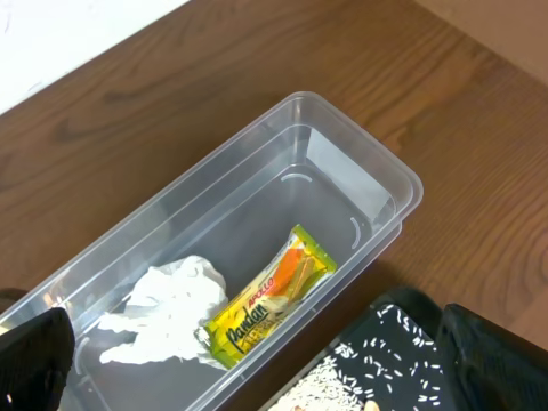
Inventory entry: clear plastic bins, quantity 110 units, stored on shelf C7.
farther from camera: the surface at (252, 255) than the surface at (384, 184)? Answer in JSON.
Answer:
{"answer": true}
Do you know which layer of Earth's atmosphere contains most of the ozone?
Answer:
The stratosphere
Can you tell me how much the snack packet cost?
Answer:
No, I can't tell its price from this photo.
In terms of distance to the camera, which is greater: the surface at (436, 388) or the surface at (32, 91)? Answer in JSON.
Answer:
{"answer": "surface at (32, 91)"}
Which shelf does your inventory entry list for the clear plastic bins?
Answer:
The entry lists them on shelf C7.
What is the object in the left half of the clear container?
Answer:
A crumpled white napkin or tissue
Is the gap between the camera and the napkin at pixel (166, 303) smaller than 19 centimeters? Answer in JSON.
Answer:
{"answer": false}
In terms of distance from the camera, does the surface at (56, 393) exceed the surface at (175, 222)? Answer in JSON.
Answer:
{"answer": false}
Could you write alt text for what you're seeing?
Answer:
A clear plastic container on a wooden table holds a crumpled white napkin and a yellow-green snack packet.
